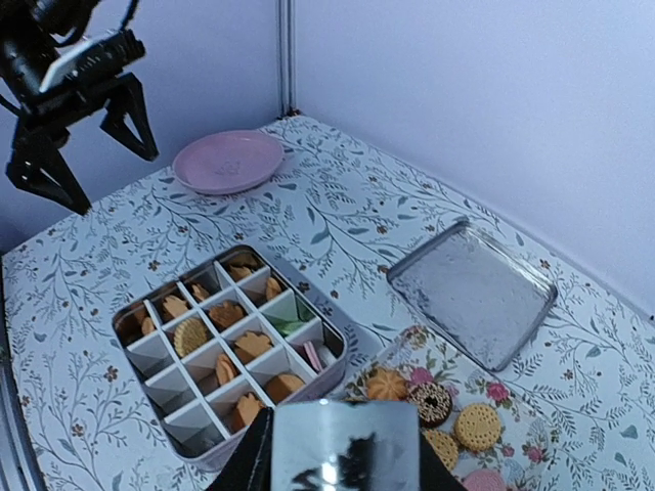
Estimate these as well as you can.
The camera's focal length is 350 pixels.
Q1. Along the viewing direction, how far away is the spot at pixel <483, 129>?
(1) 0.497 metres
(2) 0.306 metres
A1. (1) 0.497 metres

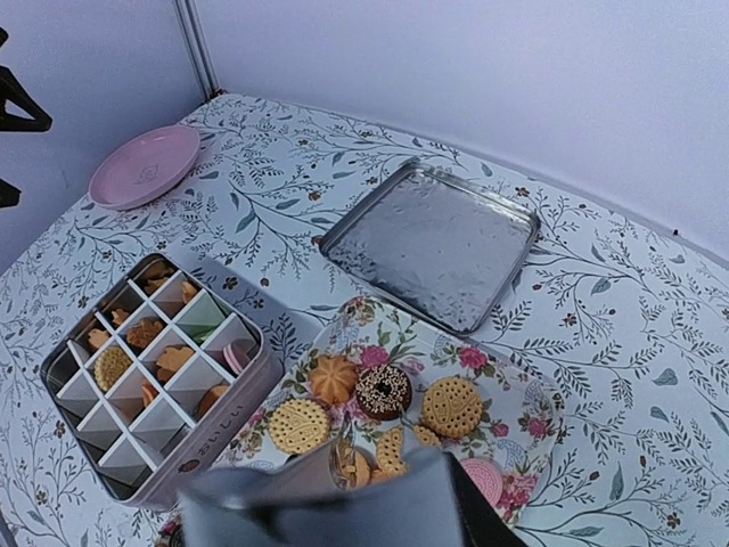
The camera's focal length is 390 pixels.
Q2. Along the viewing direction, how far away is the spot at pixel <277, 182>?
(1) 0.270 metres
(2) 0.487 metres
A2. (2) 0.487 metres

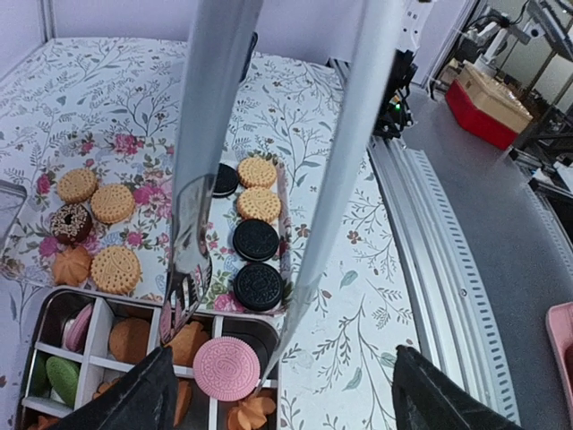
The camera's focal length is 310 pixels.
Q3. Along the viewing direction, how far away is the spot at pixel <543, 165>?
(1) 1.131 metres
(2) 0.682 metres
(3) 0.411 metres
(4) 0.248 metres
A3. (2) 0.682 metres

